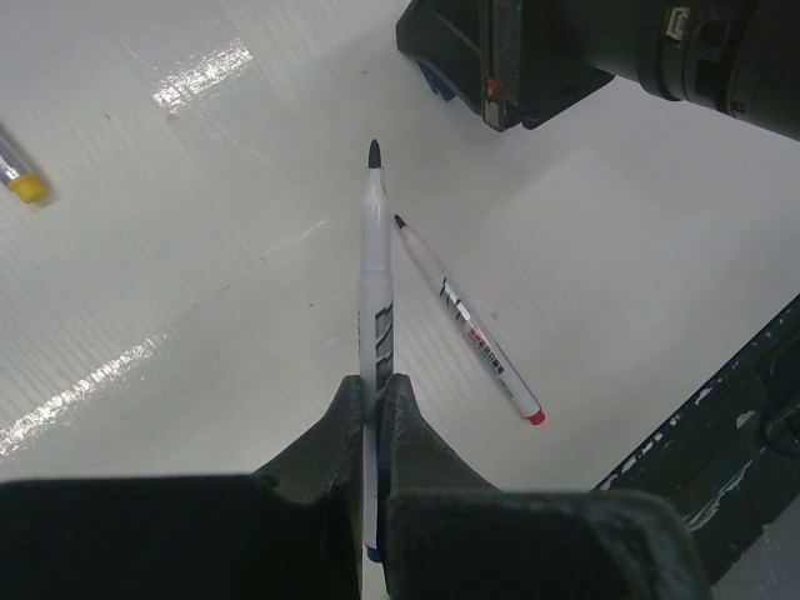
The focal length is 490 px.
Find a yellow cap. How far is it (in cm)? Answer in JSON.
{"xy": [26, 186], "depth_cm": 18.3}
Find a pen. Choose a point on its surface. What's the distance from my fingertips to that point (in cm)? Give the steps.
Where the fingertips would meet: at (379, 386), depth ≈ 14.8 cm
Pen: at (470, 325), depth ≈ 24.6 cm
Forward = object depth − fingertip depth = 24.6 − 14.8 = 9.8 cm
Right of the fingertips ≈ 4.1 cm
Down from the fingertips ≈ -1.4 cm
Straight-line distance = √(forward² + right² + down²) = √(9.8² + 4.1² + (-1.4)²) = 10.7 cm
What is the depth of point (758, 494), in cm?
32.2
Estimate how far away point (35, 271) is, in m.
0.192
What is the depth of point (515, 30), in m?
0.142
